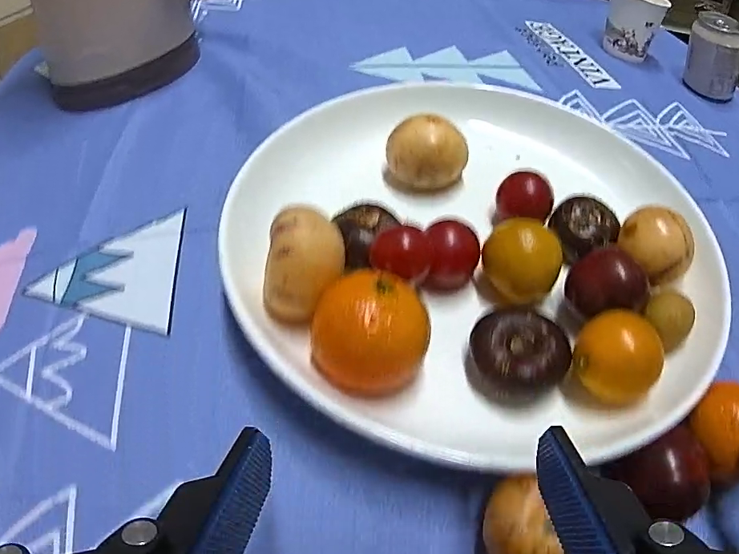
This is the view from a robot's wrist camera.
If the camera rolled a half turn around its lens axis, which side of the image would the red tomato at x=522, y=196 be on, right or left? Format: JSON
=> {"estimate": "left"}
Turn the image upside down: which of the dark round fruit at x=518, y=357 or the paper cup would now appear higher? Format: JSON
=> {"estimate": "the dark round fruit"}
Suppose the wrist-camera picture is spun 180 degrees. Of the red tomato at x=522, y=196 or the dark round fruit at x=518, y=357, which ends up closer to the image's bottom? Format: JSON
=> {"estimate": "the red tomato"}
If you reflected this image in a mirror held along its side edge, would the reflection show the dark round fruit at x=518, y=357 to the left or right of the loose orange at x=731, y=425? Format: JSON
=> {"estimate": "right"}
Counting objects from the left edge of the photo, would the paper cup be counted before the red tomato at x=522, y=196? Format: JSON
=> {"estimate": "no"}
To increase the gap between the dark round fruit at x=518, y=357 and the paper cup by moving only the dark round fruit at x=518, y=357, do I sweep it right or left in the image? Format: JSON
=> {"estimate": "left"}
